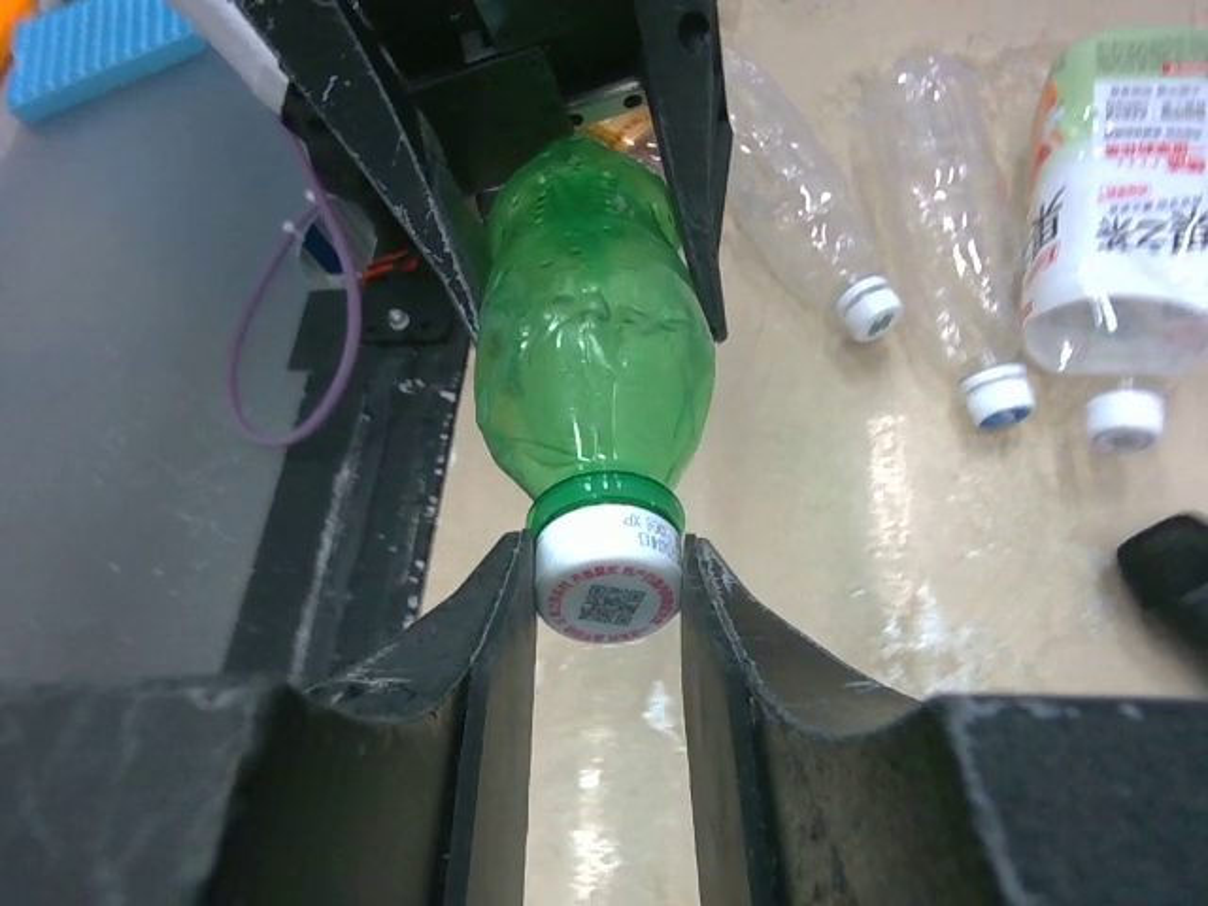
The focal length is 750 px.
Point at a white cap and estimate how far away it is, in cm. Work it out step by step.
Pixel: (610, 574)
Endpoints: (536, 573), (680, 573)
Size in the image = 680 − 536 = 144 px
True size ≈ 2.6 cm
Depth = focal length × true size / size in the image = 750 × 2.6 / 144 = 13.5 cm
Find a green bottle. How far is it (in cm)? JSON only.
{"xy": [593, 372], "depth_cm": 15.7}
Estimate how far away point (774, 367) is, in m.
0.432
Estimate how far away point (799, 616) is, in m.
0.372
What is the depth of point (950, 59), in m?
0.413
